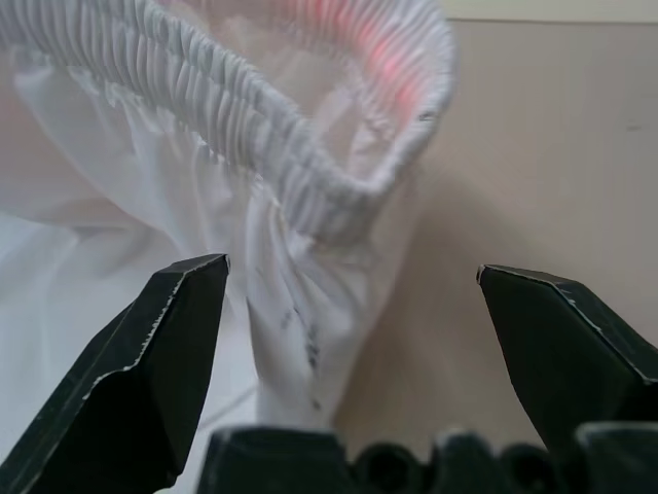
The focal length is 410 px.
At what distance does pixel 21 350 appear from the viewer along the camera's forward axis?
17.1cm

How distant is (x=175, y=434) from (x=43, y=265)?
0.16 m

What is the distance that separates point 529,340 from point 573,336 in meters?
0.01

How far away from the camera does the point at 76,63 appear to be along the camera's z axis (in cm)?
11.4

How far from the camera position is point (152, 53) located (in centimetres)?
9.8

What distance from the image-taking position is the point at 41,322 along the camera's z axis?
17.0 cm

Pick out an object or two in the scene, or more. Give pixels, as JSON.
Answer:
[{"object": "gathered waistband", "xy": [309, 174]}]

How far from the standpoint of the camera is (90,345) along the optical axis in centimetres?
6.2

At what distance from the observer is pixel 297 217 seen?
0.08 metres

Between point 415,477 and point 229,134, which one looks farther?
point 229,134

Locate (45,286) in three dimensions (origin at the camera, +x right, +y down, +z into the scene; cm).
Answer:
(-12.2, 1.8, 17.6)

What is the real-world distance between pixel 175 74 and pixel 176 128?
0.02 meters

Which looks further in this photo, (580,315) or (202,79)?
(202,79)

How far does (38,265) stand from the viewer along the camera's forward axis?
7.38 inches

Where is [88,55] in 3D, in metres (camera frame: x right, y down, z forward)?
(-0.064, -0.052, 0.110)

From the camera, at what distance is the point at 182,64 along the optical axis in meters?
0.10

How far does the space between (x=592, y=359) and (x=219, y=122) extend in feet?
0.29
